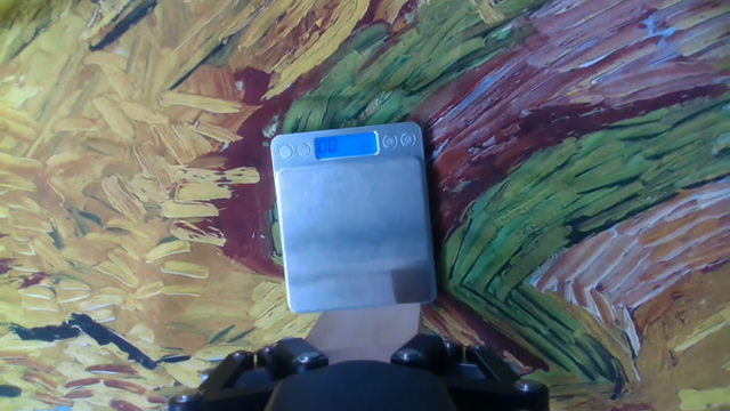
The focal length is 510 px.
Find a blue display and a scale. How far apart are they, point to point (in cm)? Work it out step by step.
Blue display: pixel (347, 145), depth ≈ 34.0 cm
Scale: pixel (356, 235), depth ≈ 34.1 cm
Difference in the image plane ≈ 6.0 cm
Depth difference = 34.1 − 34.0 = 0.1 cm
Straight-line distance = √(difference in the image plane² + depth difference²) = √(6.0² + 0.1²) = 6.0 cm
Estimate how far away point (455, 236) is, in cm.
34.9
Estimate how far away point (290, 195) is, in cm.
34.2
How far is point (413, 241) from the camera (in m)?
0.339
